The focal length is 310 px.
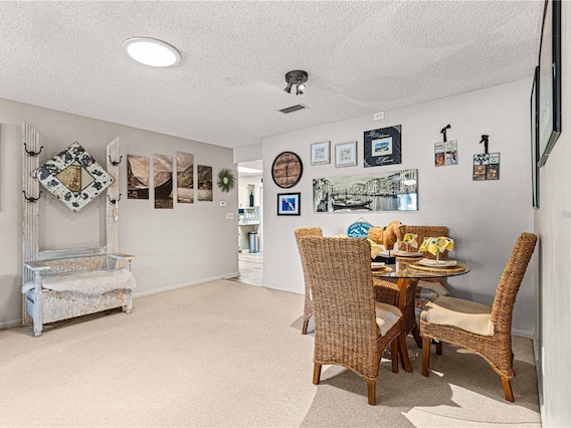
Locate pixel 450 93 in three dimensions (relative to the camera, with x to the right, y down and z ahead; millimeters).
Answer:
(1745, -1271, 3369)

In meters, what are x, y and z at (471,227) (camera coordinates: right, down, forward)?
(1.93, 0.14, 3.31)

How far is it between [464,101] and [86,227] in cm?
467

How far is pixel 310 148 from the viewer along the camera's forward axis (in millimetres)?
4593

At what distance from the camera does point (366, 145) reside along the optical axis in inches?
160

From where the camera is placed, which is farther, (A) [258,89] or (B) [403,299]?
(A) [258,89]

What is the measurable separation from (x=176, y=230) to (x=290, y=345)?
2.94m

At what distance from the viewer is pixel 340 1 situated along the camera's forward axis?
1.89 meters

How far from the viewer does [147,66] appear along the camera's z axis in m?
2.63

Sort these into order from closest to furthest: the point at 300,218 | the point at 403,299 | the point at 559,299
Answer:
the point at 559,299, the point at 403,299, the point at 300,218

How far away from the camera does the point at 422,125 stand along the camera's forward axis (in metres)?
3.64

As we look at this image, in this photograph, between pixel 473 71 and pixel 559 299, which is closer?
pixel 559 299

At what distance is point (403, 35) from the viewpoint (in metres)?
2.26

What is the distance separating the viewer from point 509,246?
3119 millimetres

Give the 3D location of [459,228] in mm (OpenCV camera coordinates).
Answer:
(1847, 154, 3384)

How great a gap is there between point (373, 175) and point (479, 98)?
52.5 inches

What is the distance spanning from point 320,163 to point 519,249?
2.92 meters

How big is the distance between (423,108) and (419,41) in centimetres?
141

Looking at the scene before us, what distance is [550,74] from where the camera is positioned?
1093mm

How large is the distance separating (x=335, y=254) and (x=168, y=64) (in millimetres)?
2073

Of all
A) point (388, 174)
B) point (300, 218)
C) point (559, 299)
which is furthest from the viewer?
point (300, 218)

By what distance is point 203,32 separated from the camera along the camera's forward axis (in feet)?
7.13

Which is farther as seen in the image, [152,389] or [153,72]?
[153,72]
